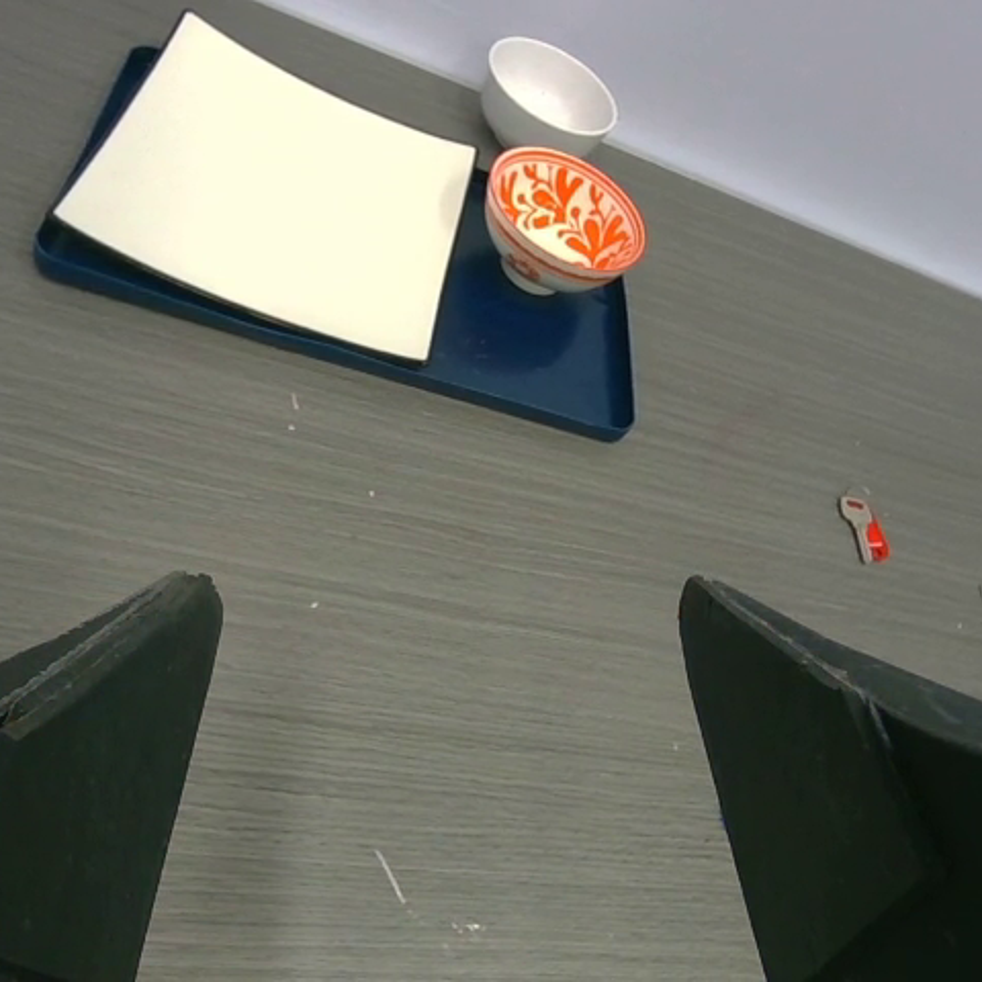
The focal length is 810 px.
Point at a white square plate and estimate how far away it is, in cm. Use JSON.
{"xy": [240, 183], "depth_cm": 47.4}
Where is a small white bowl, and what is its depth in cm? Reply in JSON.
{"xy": [534, 70], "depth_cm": 63.8}
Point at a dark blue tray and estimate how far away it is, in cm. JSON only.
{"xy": [549, 359], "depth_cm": 52.6}
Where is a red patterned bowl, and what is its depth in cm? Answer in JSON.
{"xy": [567, 230], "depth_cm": 57.2}
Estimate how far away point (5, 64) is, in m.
0.474
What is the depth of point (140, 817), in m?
0.112
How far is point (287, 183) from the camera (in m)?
0.490
